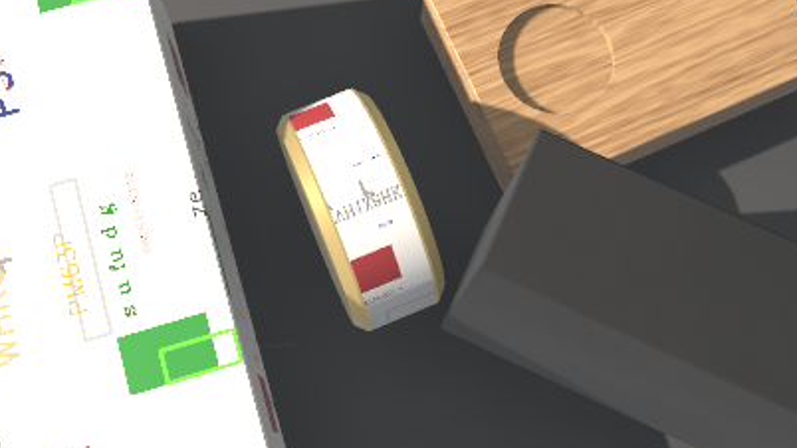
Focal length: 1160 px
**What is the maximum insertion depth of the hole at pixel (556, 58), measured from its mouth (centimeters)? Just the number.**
0.4

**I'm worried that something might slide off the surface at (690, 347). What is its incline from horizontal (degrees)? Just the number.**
1

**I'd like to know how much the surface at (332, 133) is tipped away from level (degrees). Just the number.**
30

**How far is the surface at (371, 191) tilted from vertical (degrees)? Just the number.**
84

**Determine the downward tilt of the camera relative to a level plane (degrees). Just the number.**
79

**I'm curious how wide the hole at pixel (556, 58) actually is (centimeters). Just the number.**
4.6

